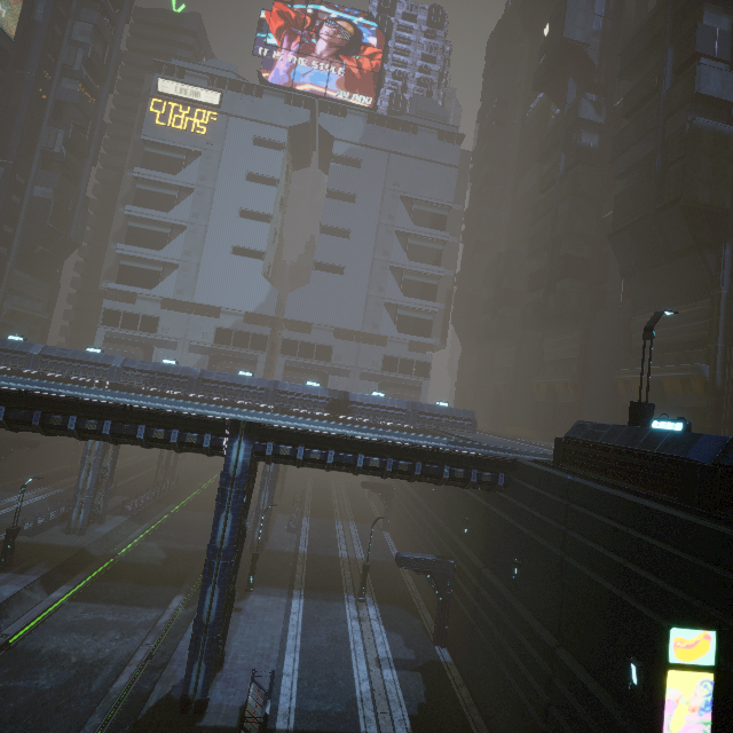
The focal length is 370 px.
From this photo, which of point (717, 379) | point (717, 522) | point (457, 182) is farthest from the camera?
point (457, 182)

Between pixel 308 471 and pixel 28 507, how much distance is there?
37.4m

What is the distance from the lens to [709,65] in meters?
24.3

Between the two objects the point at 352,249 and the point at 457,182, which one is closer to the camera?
the point at 352,249

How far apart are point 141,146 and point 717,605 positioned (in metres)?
77.8

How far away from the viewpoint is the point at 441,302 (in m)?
62.8

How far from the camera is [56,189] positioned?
49.0 meters

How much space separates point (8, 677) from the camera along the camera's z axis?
16.5 metres

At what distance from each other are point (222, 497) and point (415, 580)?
20.4 meters

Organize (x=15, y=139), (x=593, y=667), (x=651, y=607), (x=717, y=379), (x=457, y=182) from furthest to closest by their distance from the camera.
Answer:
(x=457, y=182), (x=15, y=139), (x=717, y=379), (x=593, y=667), (x=651, y=607)

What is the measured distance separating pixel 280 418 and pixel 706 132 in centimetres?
3276

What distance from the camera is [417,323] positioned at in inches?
2340

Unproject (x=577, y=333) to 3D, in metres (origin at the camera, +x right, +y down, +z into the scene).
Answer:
(21.04, -3.25, 36.50)

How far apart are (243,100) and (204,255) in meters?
26.0

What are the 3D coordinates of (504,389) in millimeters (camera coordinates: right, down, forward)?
(18122, 3083, 48125)

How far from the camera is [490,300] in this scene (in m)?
51.6

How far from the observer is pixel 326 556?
31.3 m

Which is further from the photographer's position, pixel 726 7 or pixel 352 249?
pixel 352 249

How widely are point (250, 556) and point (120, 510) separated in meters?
14.8

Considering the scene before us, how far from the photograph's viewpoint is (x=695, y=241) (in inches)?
955

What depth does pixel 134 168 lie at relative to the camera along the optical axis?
55031 millimetres

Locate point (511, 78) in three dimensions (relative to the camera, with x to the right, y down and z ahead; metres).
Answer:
(25.32, -50.35, 64.06)

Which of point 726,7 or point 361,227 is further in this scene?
point 361,227
